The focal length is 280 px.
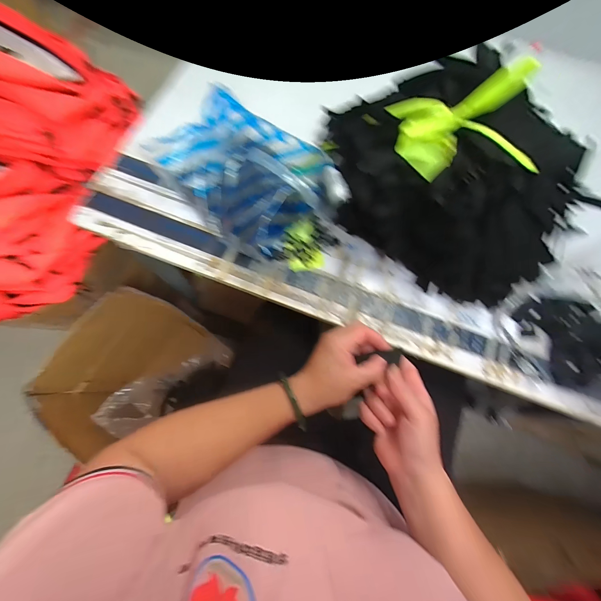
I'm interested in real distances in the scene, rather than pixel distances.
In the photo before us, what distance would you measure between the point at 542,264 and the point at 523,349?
14.2 cm

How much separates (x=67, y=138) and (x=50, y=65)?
214 millimetres

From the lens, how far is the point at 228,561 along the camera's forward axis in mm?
175

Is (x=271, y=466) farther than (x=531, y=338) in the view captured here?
No

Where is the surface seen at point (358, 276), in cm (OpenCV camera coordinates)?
(10.5, -4.4, 50.7)

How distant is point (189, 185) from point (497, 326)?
584 mm

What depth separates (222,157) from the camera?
0.488 m

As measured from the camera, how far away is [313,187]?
493 mm

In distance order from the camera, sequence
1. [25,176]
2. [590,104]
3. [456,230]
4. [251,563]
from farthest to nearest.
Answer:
[590,104] → [25,176] → [456,230] → [251,563]

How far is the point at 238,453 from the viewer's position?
0.299 m

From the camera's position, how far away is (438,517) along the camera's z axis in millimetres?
287

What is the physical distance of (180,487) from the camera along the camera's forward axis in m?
0.269

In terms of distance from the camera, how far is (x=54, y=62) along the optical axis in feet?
2.186

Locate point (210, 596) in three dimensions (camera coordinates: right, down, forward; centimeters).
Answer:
(-4.9, 16.2, 15.3)

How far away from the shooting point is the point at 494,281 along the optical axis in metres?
0.446

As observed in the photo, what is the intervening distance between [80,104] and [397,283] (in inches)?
30.49

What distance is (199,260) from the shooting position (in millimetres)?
500

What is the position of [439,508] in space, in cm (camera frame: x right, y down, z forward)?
(14.4, 21.5, 28.9)

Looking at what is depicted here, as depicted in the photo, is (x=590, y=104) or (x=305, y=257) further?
(x=590, y=104)

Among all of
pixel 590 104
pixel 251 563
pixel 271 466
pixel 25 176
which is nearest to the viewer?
pixel 251 563

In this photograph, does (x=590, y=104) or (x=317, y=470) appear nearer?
(x=317, y=470)

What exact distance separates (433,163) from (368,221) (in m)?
0.111

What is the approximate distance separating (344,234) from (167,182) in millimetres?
332
